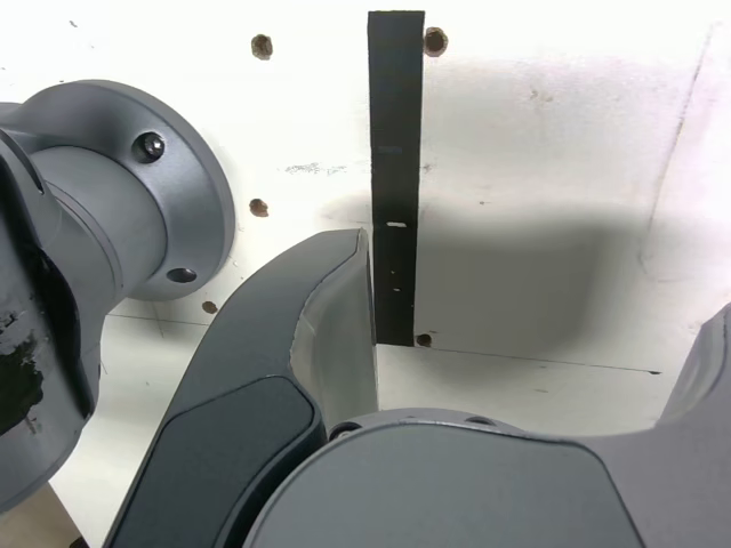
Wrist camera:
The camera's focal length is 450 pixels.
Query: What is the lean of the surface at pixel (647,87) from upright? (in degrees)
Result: 90 deg
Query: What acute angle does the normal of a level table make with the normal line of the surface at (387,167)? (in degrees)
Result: 0 deg
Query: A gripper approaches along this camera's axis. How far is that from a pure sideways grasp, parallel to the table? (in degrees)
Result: 57 deg
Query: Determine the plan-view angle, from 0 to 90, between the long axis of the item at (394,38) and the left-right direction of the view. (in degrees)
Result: 88 deg
